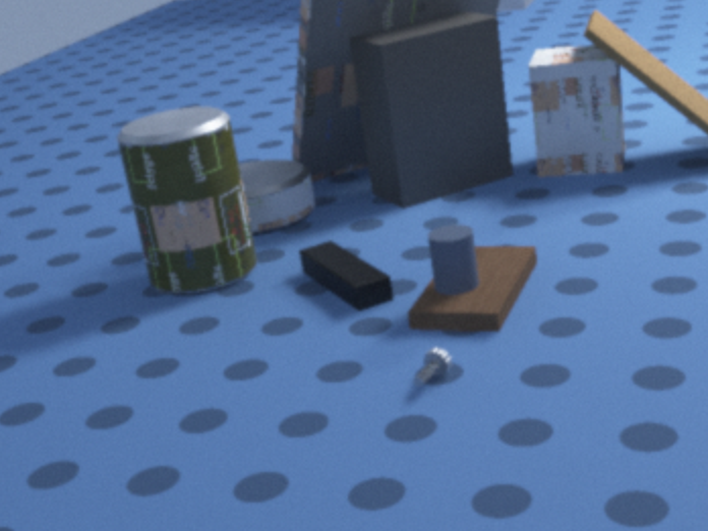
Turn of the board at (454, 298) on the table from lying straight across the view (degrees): 69 deg
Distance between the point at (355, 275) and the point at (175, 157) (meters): 0.135 meters
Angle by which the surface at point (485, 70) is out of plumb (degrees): 0 deg
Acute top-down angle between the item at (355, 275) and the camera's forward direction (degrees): 23 deg
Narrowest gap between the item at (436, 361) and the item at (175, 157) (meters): 0.196 meters
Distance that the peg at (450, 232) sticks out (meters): 0.033 meters
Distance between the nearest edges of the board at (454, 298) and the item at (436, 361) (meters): 0.048 meters
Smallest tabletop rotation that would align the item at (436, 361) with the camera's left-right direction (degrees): 60 deg
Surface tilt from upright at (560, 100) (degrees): 0 deg
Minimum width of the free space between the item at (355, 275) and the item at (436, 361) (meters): 0.096 meters
